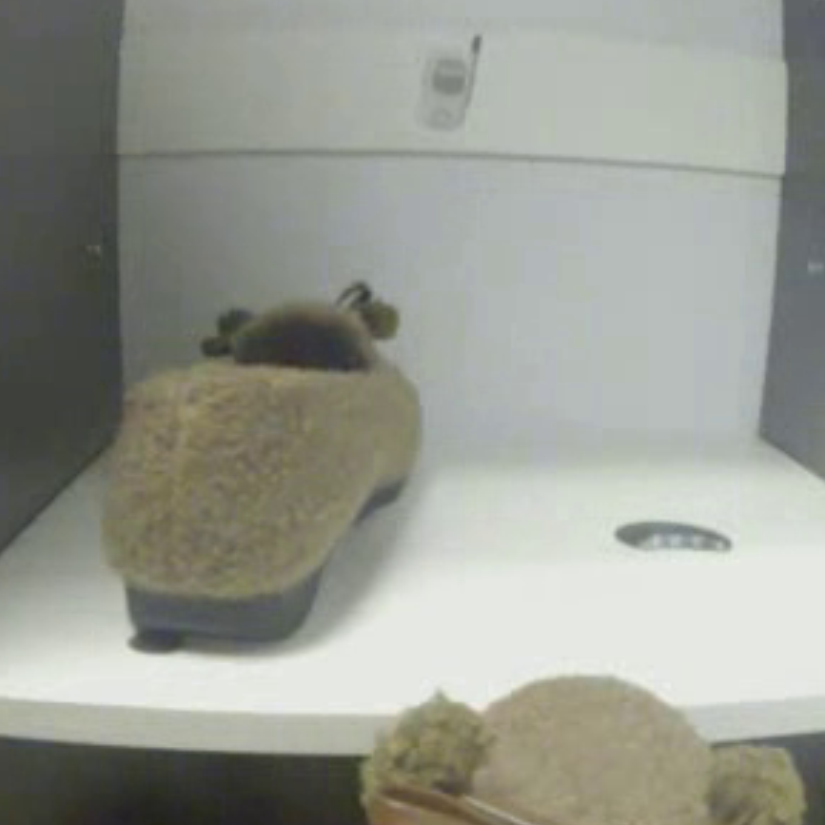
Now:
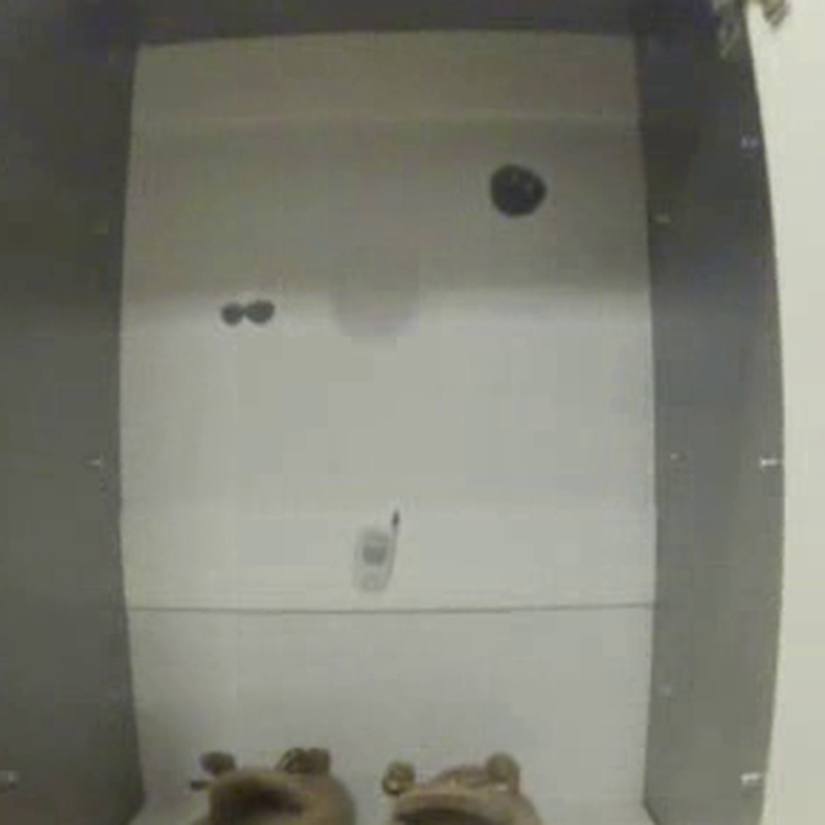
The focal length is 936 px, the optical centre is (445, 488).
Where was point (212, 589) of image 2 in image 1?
[233, 127]
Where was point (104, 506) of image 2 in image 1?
[101, 29]
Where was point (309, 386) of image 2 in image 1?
out of view
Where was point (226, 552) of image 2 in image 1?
[253, 96]
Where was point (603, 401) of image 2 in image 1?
out of view
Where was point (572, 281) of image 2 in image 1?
out of view
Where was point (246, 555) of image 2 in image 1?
[279, 99]
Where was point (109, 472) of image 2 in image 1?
out of view
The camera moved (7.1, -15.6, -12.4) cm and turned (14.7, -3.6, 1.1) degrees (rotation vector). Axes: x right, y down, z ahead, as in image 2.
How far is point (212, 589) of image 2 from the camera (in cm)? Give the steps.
Same point in image 1: (233, 127)
Lens distortion: too large to triangulate
Depth by eye ≈ 59.7 cm
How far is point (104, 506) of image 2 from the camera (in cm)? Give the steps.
Same point in image 1: (101, 29)
Lens distortion: too large to triangulate
Depth by eye ≈ 55.5 cm
